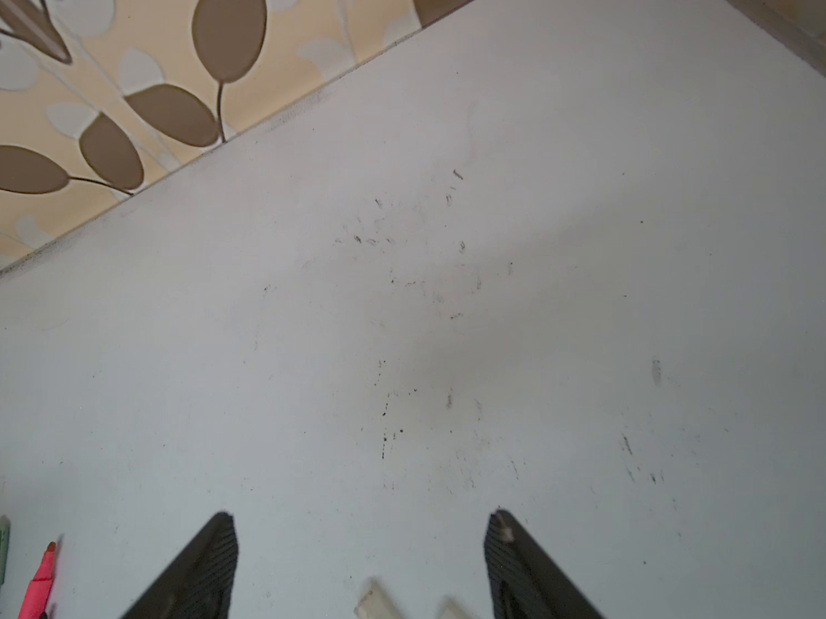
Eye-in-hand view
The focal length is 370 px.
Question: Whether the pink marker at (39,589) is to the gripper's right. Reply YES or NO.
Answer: NO

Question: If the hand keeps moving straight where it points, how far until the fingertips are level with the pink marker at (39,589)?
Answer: 119 mm

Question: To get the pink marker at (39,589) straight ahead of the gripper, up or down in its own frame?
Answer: down

